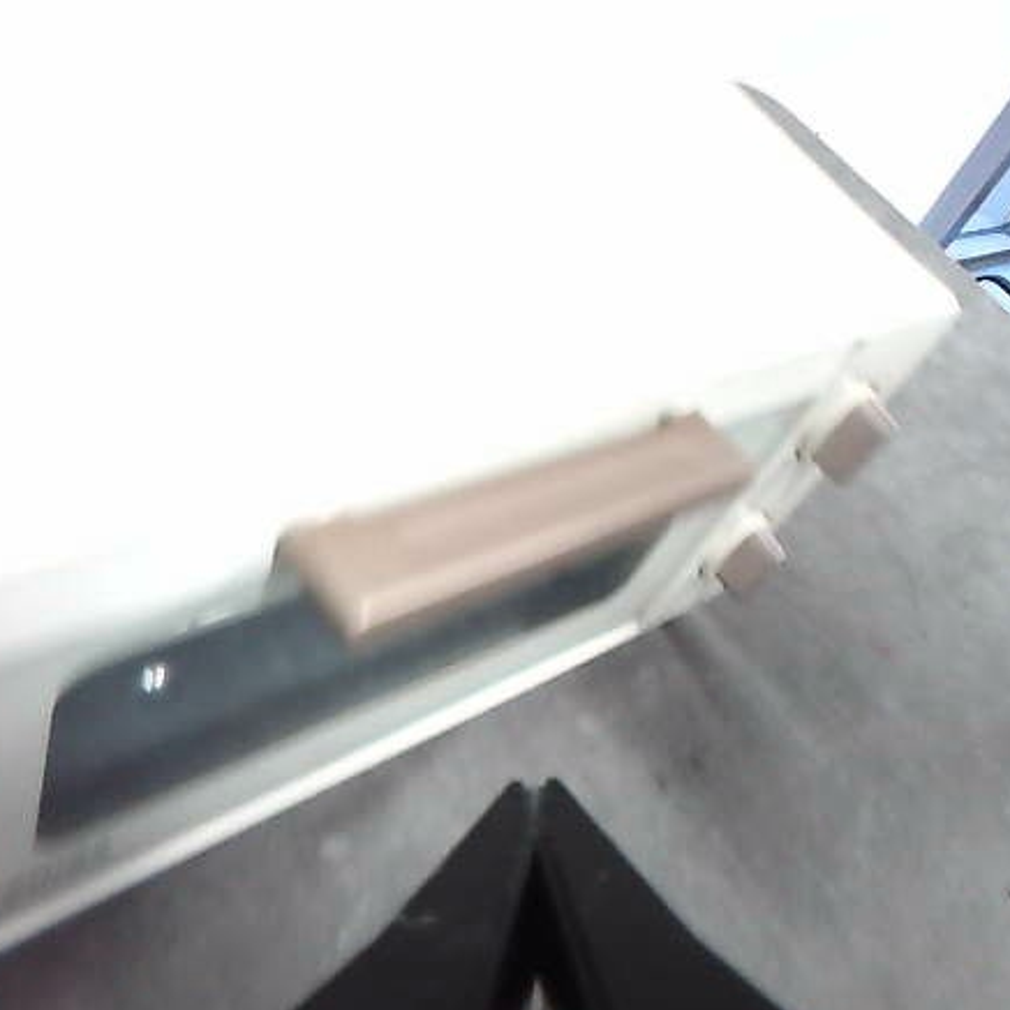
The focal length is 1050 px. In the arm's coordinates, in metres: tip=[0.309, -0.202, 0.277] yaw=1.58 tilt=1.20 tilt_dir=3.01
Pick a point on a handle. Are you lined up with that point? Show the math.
Handle: at (516, 523)
Going straight down, the gripper lands: below the picture
Error right in the picture ≈ 0.011 m
Error up in the picture ≈ 0.109 m
Picture right, in the arm's axes = (cos(yaw), sin(yaw)) = (cos(1.58), sin(1.58)) = (-0.009, 1.000)
Picture up, in the arm's axes = (-sin(yaw), cos(yaw)) = (-1.000, -0.009)
Move = error right · picture right + error up · picture up = 0.011 · (-0.009, 1.000) + 0.109 · (-1.000, -0.009) = (-0.109, 0.010) m
Goal = tip + move = (0.309, -0.202) + (-0.109, 0.010) = (0.200, -0.192) m
Distance to move = √((-0.109)² + 0.010²) = 0.109 m
Lined up (within 0.02 m)? 0.109 ≥ 0.02, so no
